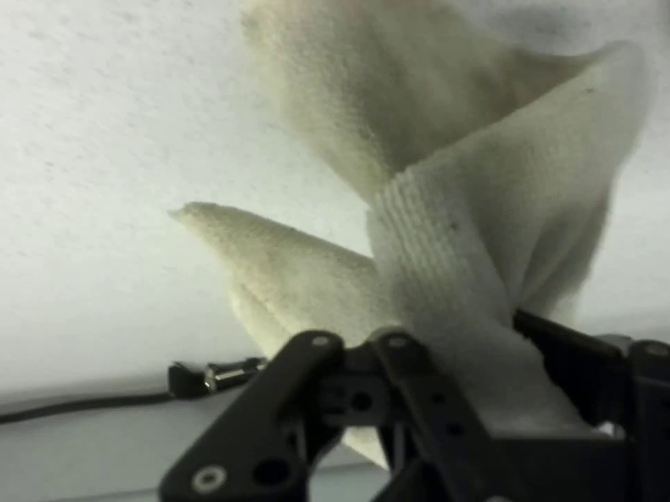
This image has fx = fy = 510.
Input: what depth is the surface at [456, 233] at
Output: 12.8 cm
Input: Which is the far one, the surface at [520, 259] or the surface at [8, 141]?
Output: the surface at [8, 141]
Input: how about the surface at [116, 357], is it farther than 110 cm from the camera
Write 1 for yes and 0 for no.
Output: 0
